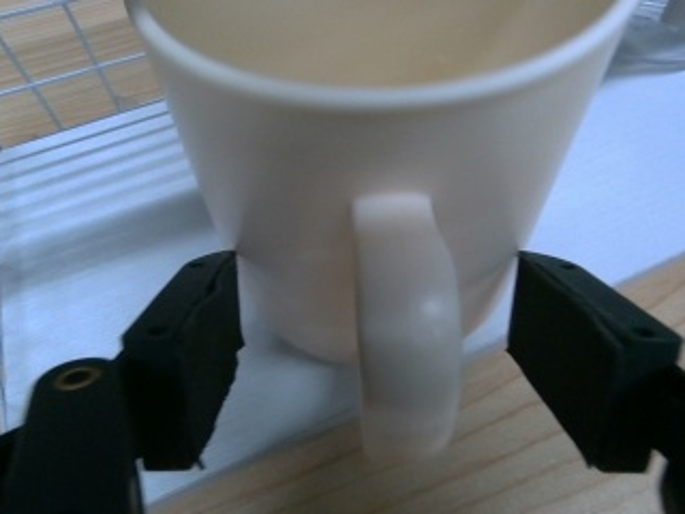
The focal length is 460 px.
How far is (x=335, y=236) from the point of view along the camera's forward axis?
8.2 centimetres

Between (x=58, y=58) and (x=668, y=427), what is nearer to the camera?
(x=668, y=427)

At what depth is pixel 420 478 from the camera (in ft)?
0.427

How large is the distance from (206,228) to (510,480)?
0.121 metres

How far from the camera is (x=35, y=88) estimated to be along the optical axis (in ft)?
0.578

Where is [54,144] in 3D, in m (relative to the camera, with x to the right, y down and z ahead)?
(-0.116, -0.045, 0.181)

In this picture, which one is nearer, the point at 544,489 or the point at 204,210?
the point at 544,489

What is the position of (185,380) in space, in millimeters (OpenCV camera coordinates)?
(-23, 18, 67)

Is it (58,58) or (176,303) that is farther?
(58,58)

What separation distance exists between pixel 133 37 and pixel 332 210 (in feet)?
0.743

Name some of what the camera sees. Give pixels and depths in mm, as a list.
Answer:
- mug (379, 180): 65 mm

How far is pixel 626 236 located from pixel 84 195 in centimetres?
18.7

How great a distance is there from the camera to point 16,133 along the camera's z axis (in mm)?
209

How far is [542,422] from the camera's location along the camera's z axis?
13.7cm

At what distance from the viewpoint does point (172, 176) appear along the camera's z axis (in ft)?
0.557

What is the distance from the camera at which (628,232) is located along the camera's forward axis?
0.152 metres

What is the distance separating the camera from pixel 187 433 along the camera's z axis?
6.9 centimetres

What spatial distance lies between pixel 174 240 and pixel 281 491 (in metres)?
0.085
